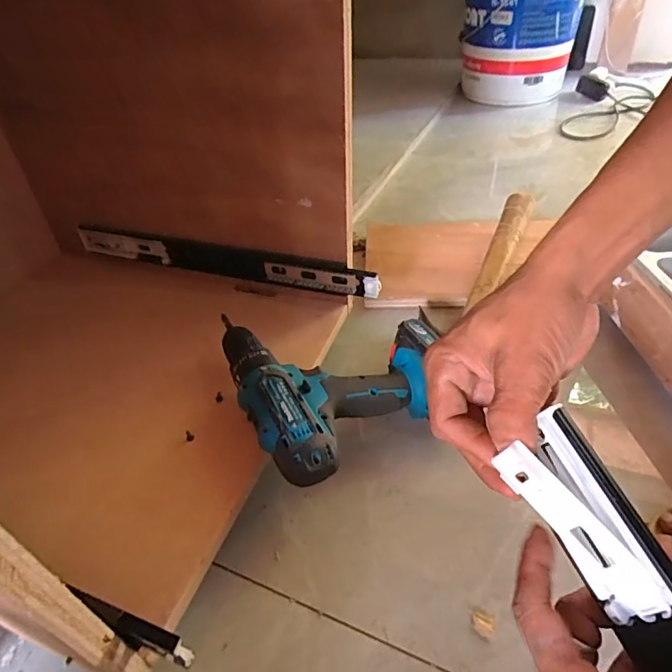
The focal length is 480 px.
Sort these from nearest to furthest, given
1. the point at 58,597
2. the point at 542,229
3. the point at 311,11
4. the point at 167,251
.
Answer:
1. the point at 58,597
2. the point at 311,11
3. the point at 167,251
4. the point at 542,229

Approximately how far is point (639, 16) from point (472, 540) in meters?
1.51

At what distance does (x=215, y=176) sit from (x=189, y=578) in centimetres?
41.1

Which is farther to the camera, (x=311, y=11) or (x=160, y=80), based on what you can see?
(x=160, y=80)

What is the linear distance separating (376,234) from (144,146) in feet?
1.19

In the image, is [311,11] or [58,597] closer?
[58,597]

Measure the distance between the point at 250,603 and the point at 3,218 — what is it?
2.042 ft

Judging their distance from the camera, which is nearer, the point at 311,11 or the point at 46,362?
the point at 311,11

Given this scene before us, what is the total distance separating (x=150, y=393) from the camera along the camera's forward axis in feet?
1.66

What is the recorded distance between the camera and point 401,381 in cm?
47.9

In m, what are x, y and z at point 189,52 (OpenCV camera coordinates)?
(-0.138, -0.265, 0.450)

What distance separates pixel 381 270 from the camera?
698 mm

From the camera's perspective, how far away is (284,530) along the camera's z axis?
429mm

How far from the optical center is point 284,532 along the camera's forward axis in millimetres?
428

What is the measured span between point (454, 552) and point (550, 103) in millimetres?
1211

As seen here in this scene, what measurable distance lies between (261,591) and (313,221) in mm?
369

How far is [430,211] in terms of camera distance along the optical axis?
0.87 meters

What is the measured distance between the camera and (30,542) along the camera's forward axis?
385 mm

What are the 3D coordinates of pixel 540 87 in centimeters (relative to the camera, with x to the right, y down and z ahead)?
(51.3, -62.4, 120.6)

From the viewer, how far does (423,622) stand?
37.0cm

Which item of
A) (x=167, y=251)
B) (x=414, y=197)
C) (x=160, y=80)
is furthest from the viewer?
(x=414, y=197)

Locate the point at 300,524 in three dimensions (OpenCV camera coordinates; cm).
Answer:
(-3.3, 17.0, 43.4)

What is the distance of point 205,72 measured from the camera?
1.500ft
